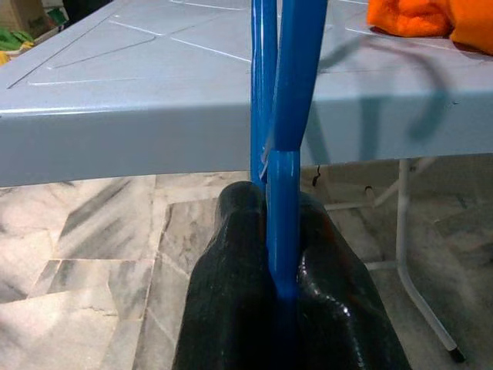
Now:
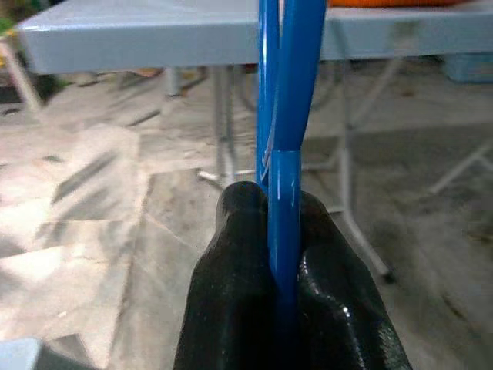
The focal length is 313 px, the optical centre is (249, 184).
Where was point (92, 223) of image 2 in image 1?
[103, 263]
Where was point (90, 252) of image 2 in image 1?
[99, 301]
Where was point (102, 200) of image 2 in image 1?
[114, 234]
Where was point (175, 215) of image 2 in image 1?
[194, 256]
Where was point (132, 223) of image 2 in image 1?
[147, 264]
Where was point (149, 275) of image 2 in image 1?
[164, 334]
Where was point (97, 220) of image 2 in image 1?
[108, 259]
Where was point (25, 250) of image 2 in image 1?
[27, 294]
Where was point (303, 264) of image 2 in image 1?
on the gripper
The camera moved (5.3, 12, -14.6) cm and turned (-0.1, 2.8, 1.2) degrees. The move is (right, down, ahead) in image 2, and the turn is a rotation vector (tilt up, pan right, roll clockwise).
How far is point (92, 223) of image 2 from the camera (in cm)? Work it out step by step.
Same point in image 1: (103, 263)
Lens distortion: small
Corrected for the turn = (103, 263) rotated by (0.1, -2.8, -1.2) degrees = (86, 268)
Disparity in y = 268 - 223 = 45 px
Pixels from centre = 268 - 184 = 84 px
Depth = (focal length * move down - pixels from centre * move ahead) / disparity = (313 * 12 - 84 * (-14.6)) / 45 = (3756 - (-1226.4)) / 45 = 4982.4 / 45 = 110.7 cm
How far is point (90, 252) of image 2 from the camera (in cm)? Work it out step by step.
Same point in image 1: (99, 301)
Lens distortion: small
Corrected for the turn = (99, 301) rotated by (0.1, -2.8, -1.2) degrees = (82, 307)
Disparity in y = 307 - 252 = 55 px
Pixels from centre = 307 - 184 = 123 px
Depth = (focal length * move down - pixels from centre * move ahead) / disparity = (313 * 12 - 123 * (-14.6)) / 55 = (3756 - (-1795.8)) / 55 = 5551.8 / 55 = 100.9 cm
